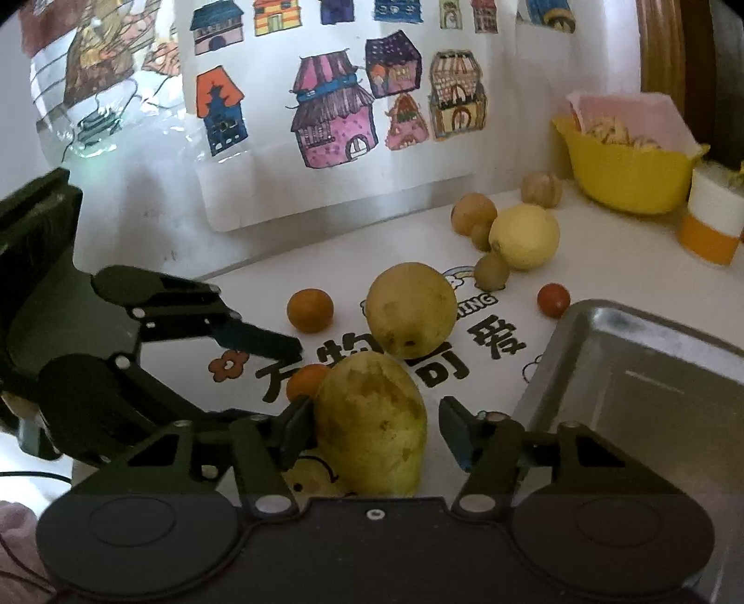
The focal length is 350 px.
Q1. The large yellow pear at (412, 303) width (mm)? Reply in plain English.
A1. Measured across, the large yellow pear at (412, 303) comes to 53 millimetres.

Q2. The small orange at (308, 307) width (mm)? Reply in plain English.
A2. Measured across, the small orange at (308, 307) comes to 33 millimetres.

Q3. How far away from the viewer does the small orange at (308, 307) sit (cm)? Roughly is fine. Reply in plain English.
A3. From the lens, the small orange at (308, 307) is about 24 centimetres away.

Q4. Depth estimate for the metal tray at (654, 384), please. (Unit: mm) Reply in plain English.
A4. From where the picture was taken, the metal tray at (654, 384) is about 165 millimetres away.

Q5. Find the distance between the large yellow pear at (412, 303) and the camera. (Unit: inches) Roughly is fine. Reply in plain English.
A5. The z-distance from the camera to the large yellow pear at (412, 303) is 7 inches.

